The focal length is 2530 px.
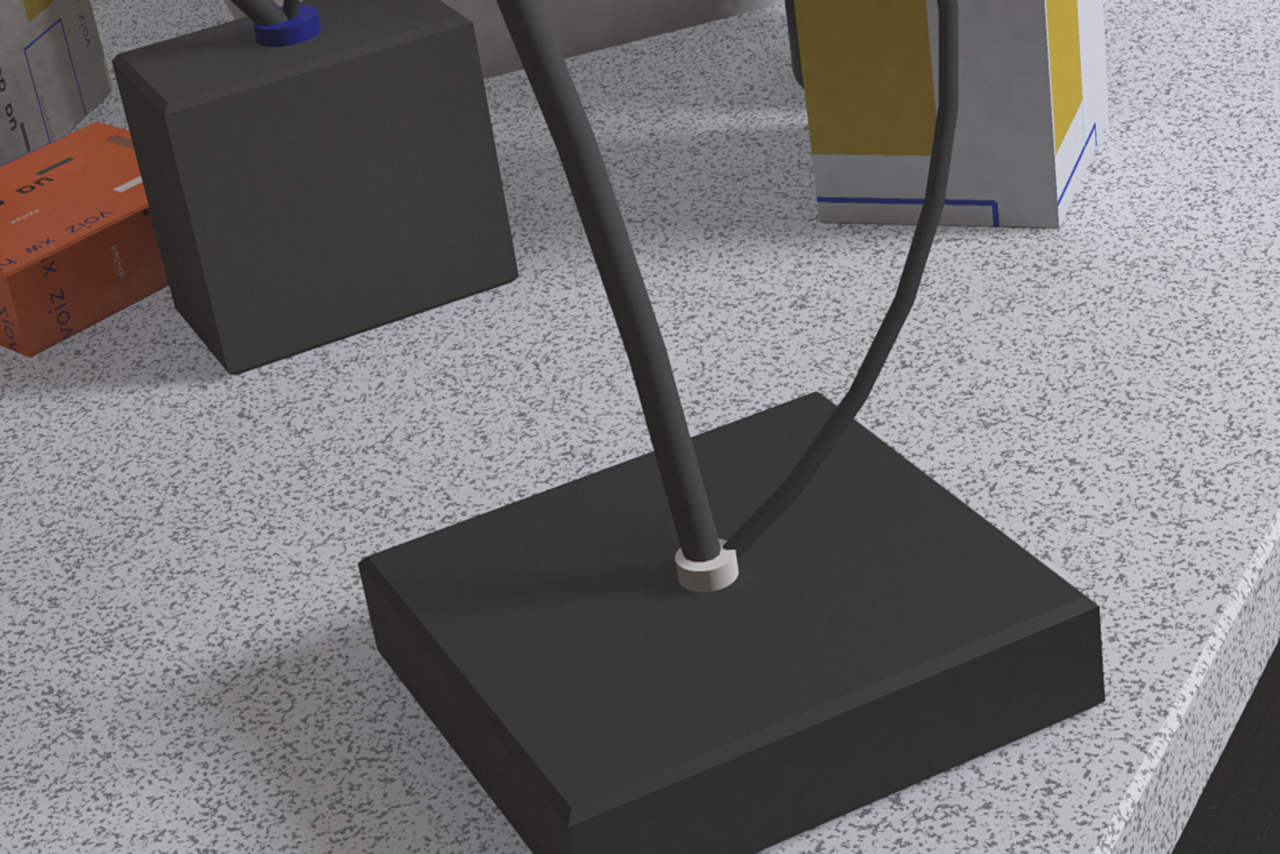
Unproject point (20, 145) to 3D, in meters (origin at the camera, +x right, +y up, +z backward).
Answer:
(-0.202, 0.092, -0.824)

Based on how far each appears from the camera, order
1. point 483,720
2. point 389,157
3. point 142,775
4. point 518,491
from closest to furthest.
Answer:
1. point 483,720
2. point 142,775
3. point 518,491
4. point 389,157

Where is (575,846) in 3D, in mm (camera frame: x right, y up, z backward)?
(-12, -75, -452)

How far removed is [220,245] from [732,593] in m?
0.217

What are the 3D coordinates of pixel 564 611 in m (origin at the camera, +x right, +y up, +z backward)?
(-0.015, -0.037, -0.507)

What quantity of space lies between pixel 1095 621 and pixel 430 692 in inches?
5.29

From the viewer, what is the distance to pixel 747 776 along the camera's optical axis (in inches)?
18.26

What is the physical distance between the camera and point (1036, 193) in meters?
0.683

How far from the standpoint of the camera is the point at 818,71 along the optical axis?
2.251ft

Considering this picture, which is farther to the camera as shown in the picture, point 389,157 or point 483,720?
point 389,157

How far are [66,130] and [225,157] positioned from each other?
0.221m

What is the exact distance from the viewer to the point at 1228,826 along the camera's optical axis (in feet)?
5.004

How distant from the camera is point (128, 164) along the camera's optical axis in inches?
29.56

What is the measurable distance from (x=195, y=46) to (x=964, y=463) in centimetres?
24.0

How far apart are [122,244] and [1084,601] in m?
0.340

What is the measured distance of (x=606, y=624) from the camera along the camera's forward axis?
50.1 cm

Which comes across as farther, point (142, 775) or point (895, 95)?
point (895, 95)

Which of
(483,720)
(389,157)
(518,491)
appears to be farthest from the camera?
(389,157)

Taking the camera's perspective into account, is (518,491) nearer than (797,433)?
No

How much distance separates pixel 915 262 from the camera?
1.664ft

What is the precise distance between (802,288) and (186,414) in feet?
0.546

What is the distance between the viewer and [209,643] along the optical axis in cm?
56.5

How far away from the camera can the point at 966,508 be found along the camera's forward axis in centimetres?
52.0
